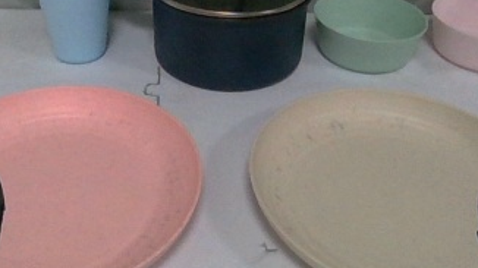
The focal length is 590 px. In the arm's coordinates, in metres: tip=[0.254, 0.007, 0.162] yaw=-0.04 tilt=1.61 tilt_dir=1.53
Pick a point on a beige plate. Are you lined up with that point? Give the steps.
Beige plate: pixel (370, 176)
Spot straight below the gripper: below the picture
Offset right in the picture ≈ 0.152 m
Offset up in the picture ≈ 0.287 m
Picture right, in the arm's axes = (cos(yaw), sin(yaw)) = (cos(-0.04), sin(-0.04)) = (0.999, -0.040)
Picture up, in the arm's axes = (-sin(yaw), cos(yaw)) = (0.040, 0.999)
Move = offset right × picture right + offset up × picture up = 0.152 × (0.999, -0.040) + 0.287 × (0.040, 0.999) = (0.163, 0.281) m
New position = tip + move = (0.254, 0.007) + (0.163, 0.281) = (0.417, 0.288) m
Distance to move = √(0.163² + 0.281²) = 0.325 m
Lined up (within 0.02 m)? 0.325 ≥ 0.02, so no
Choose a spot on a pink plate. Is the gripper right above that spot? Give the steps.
Pink plate: pixel (98, 169)
Spot straight below the gripper: below the picture
Offset right in the picture ≈ -0.066 m
Offset up in the picture ≈ 0.299 m
Picture right, in the arm's axes = (cos(yaw), sin(yaw)) = (cos(-0.04), sin(-0.04)) = (0.999, -0.040)
Picture up, in the arm's axes = (-sin(yaw), cos(yaw)) = (0.040, 0.999)
Move = offset right × picture right + offset up × picture up = -0.066 × (0.999, -0.040) + 0.299 × (0.040, 0.999) = (-0.054, 0.301) m
New position = tip + move = (0.254, 0.007) + (-0.054, 0.301) = (0.200, 0.308) m
Distance to move = √((-0.054)² + 0.301²) = 0.306 m
Lined up (within 0.02 m)? 0.306 ≥ 0.02, so no
